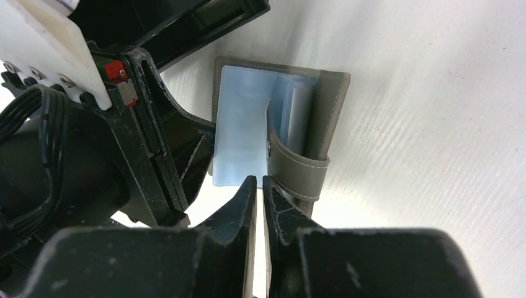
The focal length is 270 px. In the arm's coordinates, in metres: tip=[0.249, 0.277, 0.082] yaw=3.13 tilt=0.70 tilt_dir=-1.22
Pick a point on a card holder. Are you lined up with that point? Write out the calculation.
Card holder: pixel (273, 141)
Spot straight below the gripper: (286, 149)
Offset right in the image ≈ 0.002 m
Offset up in the image ≈ 0.017 m
Image right, in the arm's axes = (cos(yaw), sin(yaw)) = (cos(3.13), sin(3.13)) = (-1.000, 0.012)
Image up, in the arm's axes = (-sin(yaw), cos(yaw)) = (-0.012, -1.000)
Move = offset right · image right + offset up · image up = 0.002 · (-1.000, 0.012) + 0.017 · (-0.012, -1.000) = (-0.002, -0.017) m
Target = tip + move = (0.249, 0.277) + (-0.002, -0.017) = (0.247, 0.260) m
Length of the move = √((-0.002)² + (-0.017)²) = 0.017 m
Lined up (within 0.02 m)? 0.017 < 0.02, so yes
